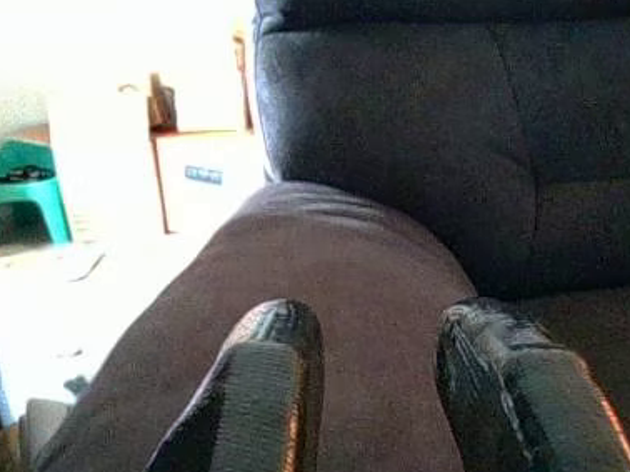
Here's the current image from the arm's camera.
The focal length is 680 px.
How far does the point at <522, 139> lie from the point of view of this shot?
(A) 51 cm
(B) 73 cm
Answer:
(B)
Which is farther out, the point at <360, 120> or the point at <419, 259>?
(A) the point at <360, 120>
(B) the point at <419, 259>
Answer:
(A)
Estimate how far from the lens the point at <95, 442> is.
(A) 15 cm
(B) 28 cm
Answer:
(B)
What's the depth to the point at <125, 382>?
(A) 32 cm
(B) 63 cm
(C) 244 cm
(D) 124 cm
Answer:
(A)
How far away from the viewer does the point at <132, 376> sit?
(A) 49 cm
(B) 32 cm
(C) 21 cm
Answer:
(B)
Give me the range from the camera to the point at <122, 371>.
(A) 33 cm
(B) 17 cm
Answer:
(A)
